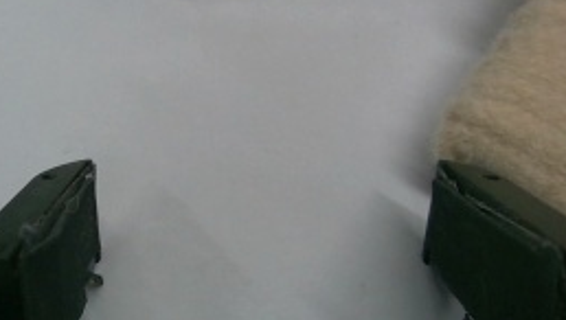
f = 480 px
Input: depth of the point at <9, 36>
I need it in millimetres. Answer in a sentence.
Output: The distance between the lens and the point at <9, 36> is 130 millimetres.
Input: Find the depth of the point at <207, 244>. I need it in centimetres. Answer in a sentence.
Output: The point at <207, 244> appears at a camera distance of 10.8 centimetres.
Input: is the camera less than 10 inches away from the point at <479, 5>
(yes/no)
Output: Yes
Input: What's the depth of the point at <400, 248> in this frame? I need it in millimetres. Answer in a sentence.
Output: The point at <400, 248> appears at a camera distance of 113 millimetres.
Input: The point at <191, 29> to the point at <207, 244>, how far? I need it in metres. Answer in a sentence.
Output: The point at <191, 29> and the point at <207, 244> sit about 0.066 metres from each other.
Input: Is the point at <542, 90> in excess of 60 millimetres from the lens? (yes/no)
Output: Yes
